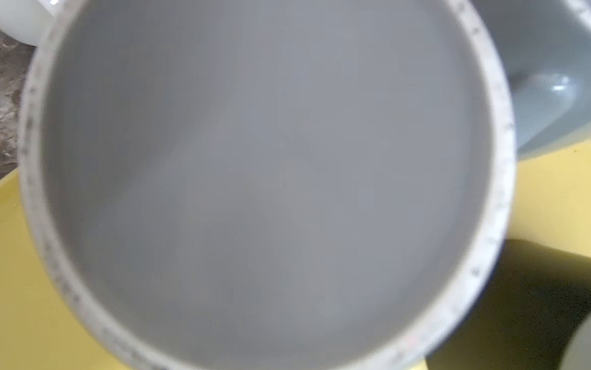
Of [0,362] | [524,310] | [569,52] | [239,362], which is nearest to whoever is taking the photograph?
[239,362]

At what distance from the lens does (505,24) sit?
9.5 centimetres

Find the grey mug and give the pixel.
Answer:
[263,143]

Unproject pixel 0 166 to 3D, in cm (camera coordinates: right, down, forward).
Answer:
(-16.5, -1.0, 17.1)

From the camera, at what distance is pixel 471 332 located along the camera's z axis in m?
0.149

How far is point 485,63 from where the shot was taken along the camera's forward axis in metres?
0.055

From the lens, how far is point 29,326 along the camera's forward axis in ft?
0.538

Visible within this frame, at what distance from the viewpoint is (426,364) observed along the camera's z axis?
179mm

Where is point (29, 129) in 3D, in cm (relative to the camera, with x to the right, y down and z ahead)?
(-4.0, -0.8, 4.6)

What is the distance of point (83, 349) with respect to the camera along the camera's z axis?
0.166m

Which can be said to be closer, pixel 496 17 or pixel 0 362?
pixel 496 17

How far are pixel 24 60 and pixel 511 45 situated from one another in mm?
232

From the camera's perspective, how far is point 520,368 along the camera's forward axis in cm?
12.5

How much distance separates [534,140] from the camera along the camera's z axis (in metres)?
0.118

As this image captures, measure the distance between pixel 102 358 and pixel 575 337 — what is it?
0.618ft

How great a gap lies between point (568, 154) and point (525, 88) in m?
0.118

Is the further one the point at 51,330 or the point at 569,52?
the point at 51,330

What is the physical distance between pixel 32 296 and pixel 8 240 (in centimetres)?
3.0
